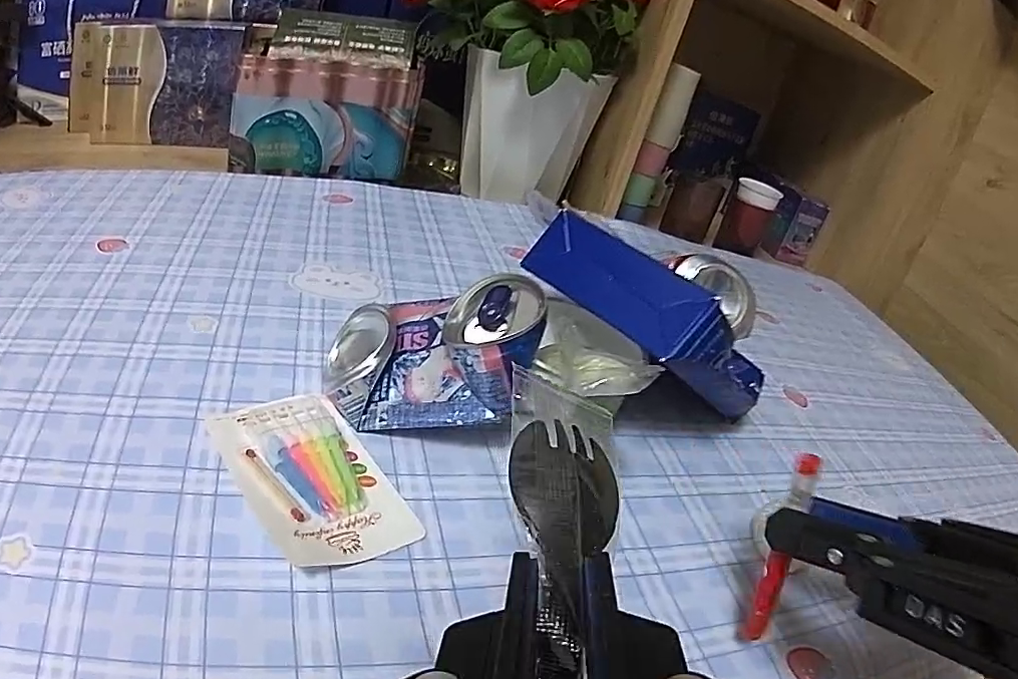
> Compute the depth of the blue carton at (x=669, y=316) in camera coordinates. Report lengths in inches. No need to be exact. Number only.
12
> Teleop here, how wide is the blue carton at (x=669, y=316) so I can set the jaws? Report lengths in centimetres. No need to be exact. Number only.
4
